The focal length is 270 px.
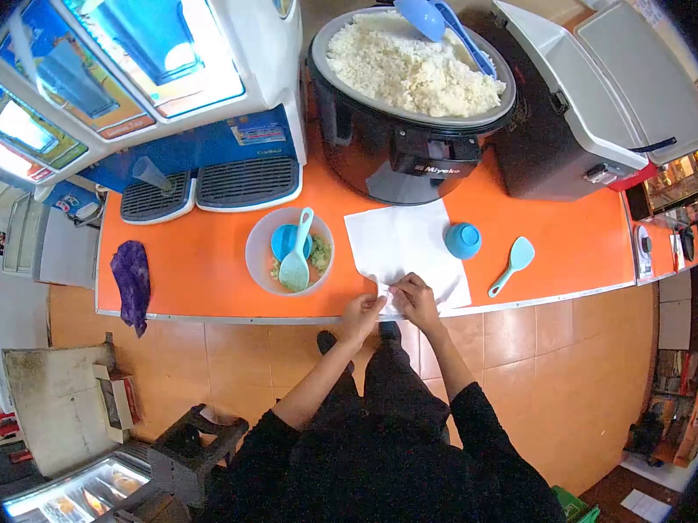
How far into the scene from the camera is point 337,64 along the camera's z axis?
14.33 inches

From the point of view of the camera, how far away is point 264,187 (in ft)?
1.84

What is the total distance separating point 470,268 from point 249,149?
774 millimetres

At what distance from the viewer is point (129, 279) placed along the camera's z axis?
584mm

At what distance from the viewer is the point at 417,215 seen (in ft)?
2.03

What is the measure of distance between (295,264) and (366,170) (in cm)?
26.2

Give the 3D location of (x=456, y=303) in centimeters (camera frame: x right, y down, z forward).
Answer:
(25.3, 9.7, 59.2)

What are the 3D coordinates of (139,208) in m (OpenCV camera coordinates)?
(-0.555, -0.143, 0.541)

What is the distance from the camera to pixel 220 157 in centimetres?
54.0

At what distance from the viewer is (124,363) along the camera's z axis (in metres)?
1.38

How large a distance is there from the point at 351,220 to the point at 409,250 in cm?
15.1

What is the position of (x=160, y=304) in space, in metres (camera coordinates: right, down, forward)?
(-0.495, 0.114, 0.575)

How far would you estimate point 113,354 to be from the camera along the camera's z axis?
1.37m

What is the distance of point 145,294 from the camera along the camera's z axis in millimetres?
587

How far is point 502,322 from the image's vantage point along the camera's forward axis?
1.40 m
